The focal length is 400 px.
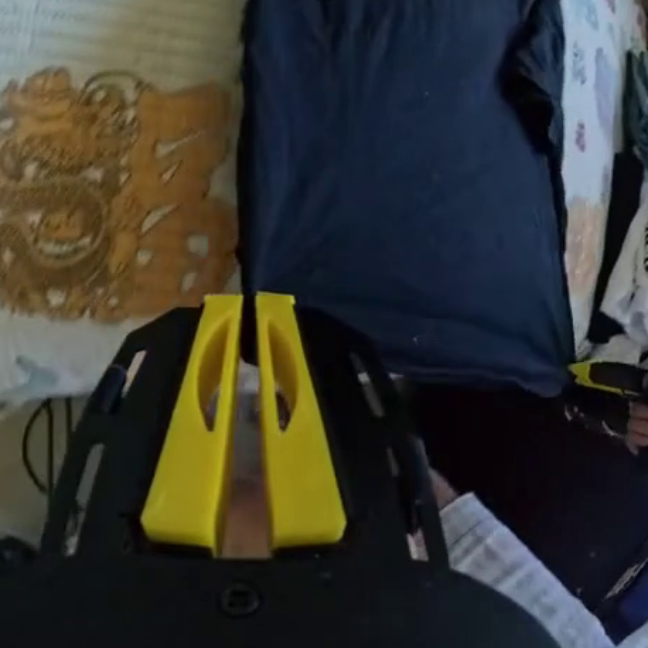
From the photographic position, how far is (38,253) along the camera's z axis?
7.13 inches

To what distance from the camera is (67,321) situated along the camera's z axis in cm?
20.2

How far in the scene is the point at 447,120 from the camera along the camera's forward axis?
0.309 metres

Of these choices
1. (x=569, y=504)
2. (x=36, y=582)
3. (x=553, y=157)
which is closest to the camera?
(x=36, y=582)

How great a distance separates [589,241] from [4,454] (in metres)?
1.118

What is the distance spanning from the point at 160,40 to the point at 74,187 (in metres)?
0.103

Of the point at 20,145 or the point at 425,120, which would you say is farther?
the point at 425,120

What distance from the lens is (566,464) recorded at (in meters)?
0.690

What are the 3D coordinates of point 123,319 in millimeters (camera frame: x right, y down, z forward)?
(-122, -2, 223)

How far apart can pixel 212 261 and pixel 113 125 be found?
0.105 metres

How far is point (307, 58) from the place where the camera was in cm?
22.5

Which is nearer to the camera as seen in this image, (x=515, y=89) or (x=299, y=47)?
(x=299, y=47)

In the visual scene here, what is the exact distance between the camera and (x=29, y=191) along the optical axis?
0.556 ft

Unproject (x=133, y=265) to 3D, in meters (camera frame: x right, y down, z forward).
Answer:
(-0.114, -0.035, 0.218)

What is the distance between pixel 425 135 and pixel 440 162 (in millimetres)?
28

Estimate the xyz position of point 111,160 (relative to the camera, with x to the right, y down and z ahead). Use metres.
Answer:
(-0.120, -0.093, 0.192)

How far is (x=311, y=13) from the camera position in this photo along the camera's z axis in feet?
0.710

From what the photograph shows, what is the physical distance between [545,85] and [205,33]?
0.382 meters

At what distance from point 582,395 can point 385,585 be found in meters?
0.918

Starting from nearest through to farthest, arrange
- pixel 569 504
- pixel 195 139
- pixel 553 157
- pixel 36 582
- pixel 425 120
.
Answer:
pixel 36 582
pixel 195 139
pixel 425 120
pixel 553 157
pixel 569 504

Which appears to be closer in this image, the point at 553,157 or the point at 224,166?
the point at 224,166

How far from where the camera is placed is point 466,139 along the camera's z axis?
1.072ft

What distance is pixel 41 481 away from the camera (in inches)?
25.62
